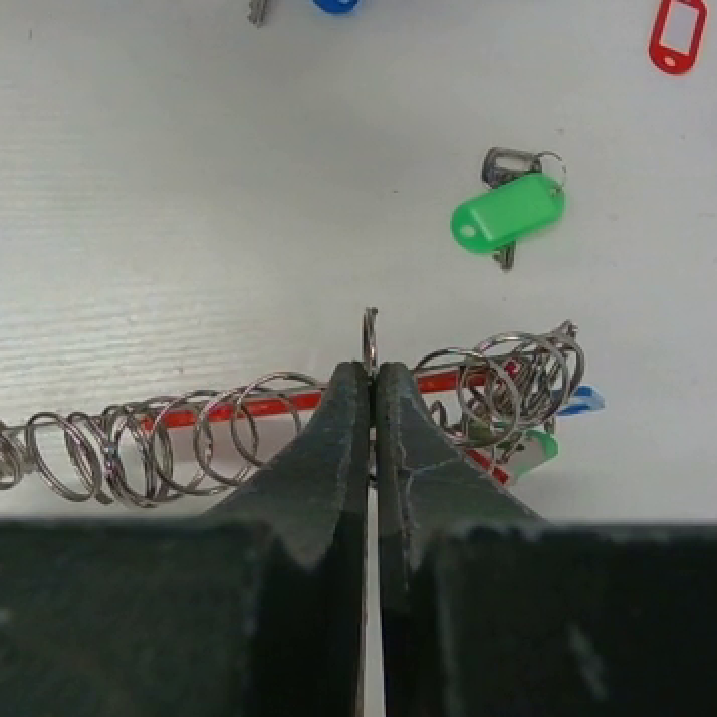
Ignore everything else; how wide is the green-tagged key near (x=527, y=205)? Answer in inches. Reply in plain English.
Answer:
0.8 inches wide.
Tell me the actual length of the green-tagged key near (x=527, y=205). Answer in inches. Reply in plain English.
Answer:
Maybe 1.9 inches.
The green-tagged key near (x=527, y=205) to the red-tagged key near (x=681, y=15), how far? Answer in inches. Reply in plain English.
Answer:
~5.6 inches
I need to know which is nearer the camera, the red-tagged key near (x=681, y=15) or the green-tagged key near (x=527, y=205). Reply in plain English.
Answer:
That would be the green-tagged key.
